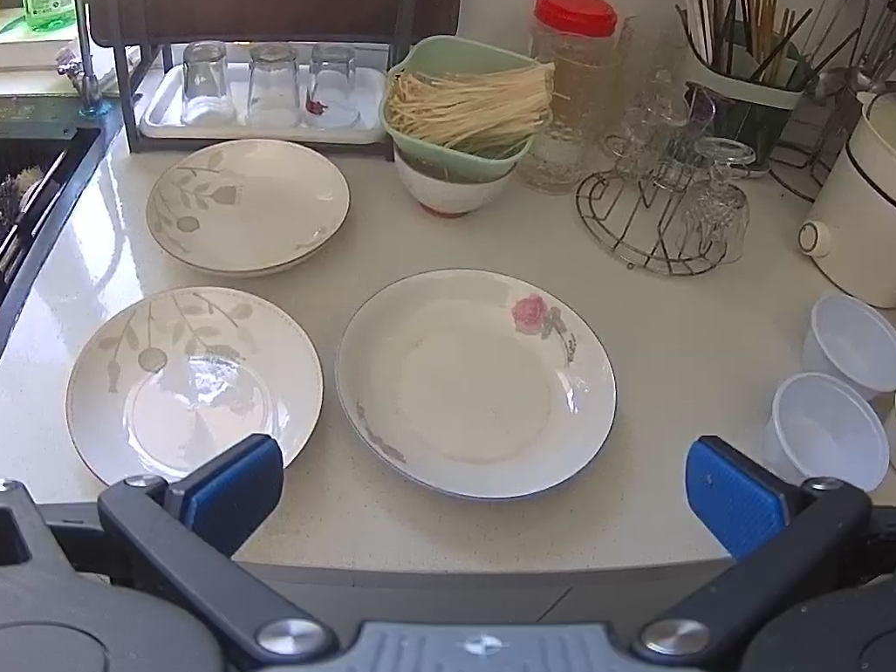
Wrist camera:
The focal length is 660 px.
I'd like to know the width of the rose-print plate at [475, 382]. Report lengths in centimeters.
20.0 centimeters.

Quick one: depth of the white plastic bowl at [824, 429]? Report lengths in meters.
0.504 meters.

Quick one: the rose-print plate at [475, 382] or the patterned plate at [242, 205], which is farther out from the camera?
The patterned plate.

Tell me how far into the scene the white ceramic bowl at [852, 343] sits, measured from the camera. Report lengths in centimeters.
59.7 centimeters.

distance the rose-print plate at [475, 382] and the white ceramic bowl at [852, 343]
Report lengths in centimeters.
40.0 centimeters.

